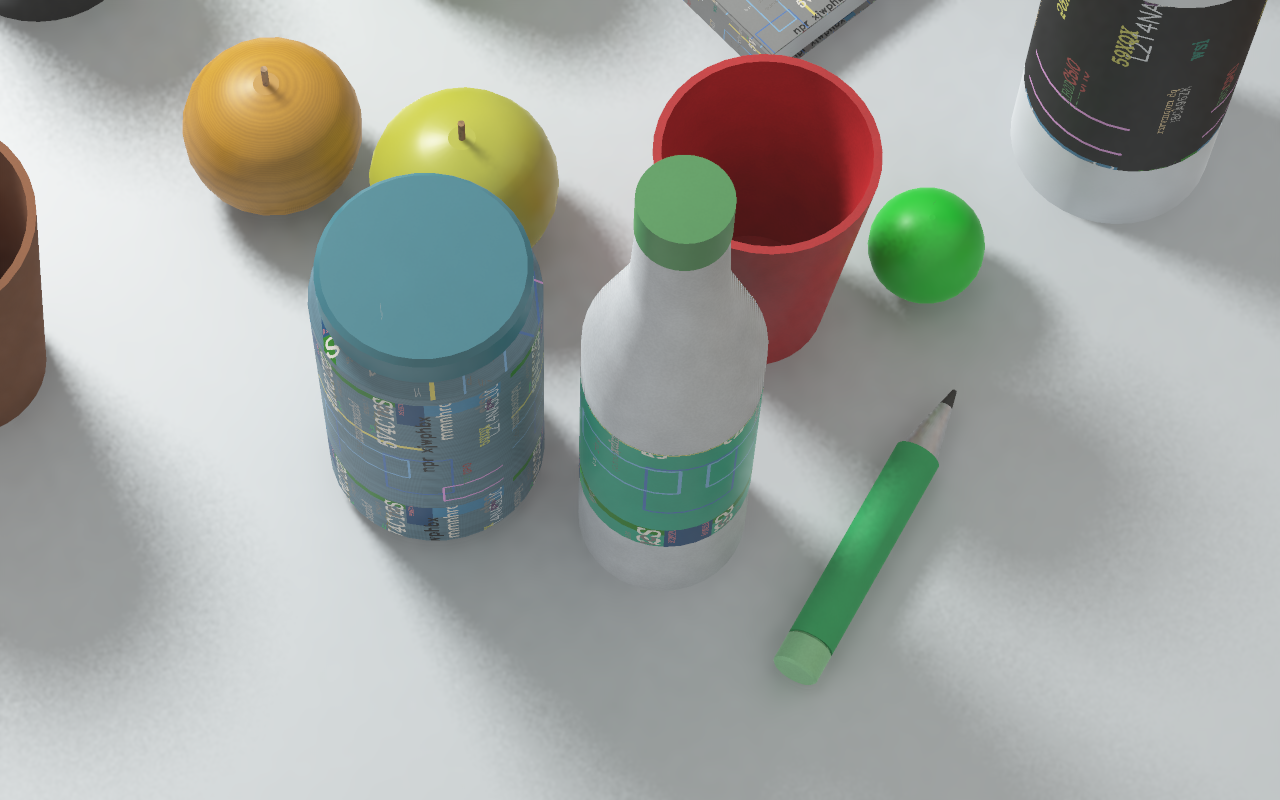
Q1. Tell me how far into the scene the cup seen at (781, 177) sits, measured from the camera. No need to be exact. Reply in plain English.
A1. Close to 117 centimetres.

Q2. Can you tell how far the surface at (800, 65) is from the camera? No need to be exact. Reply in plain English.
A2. I'd estimate 111 centimetres.

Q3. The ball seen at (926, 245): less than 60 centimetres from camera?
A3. Nope

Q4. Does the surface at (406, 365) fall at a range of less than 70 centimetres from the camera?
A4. Nope

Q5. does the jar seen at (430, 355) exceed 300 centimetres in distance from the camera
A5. Nope

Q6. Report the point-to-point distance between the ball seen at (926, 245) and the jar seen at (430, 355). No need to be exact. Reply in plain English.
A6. Roughly 22 centimetres in a straight line.

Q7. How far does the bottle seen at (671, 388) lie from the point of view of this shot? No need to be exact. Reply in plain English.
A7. Depth: 101 centimetres.

